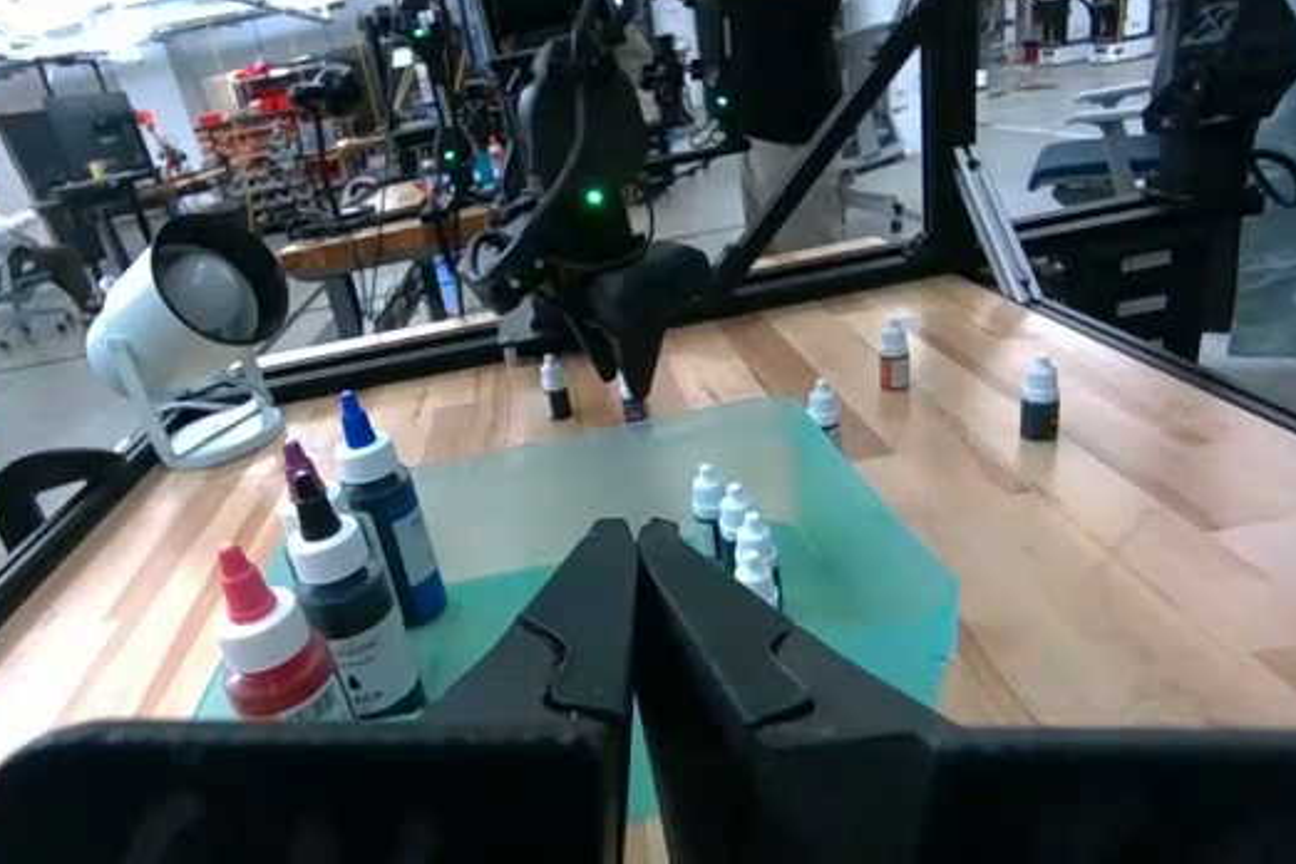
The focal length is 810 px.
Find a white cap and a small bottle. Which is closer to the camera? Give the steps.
White cap: at (708, 482), depth ≈ 37.2 cm
Small bottle: at (1041, 388), depth ≈ 45.6 cm
Depths: 37.2 < 45.6
Closer: white cap
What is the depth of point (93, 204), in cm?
402.0
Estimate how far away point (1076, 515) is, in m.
0.391
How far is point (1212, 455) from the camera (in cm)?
41.4
